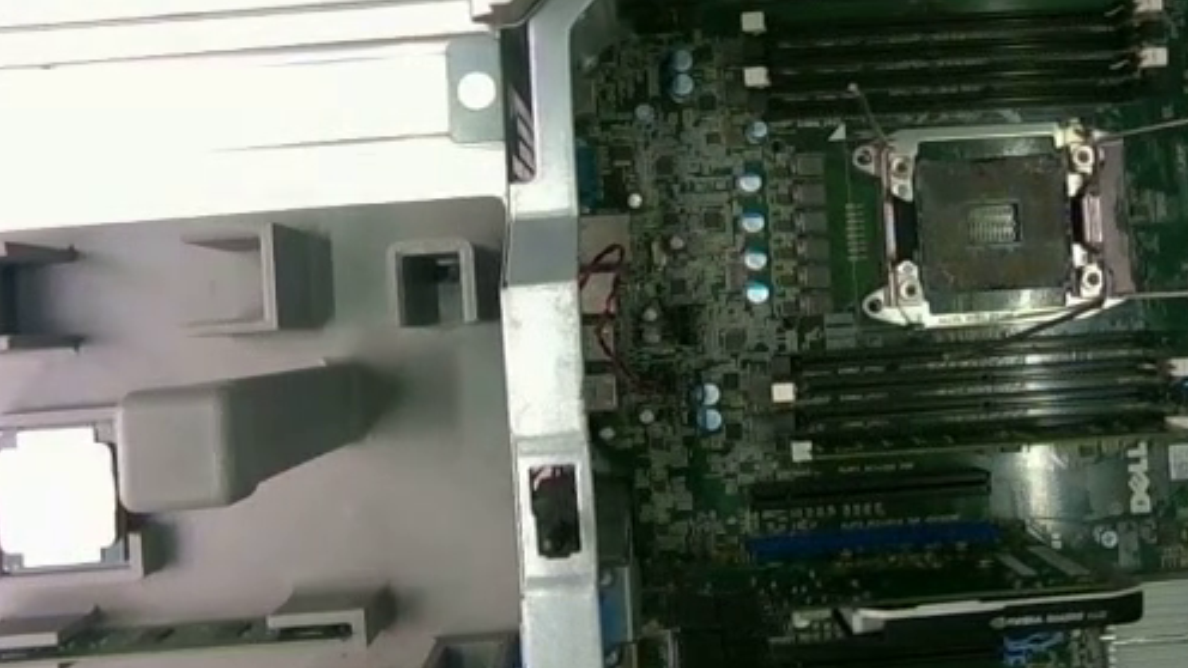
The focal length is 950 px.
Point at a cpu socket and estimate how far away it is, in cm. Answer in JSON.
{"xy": [985, 226], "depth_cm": 35.8}
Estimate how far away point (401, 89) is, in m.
0.376
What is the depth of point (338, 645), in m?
0.361
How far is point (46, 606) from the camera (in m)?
0.358
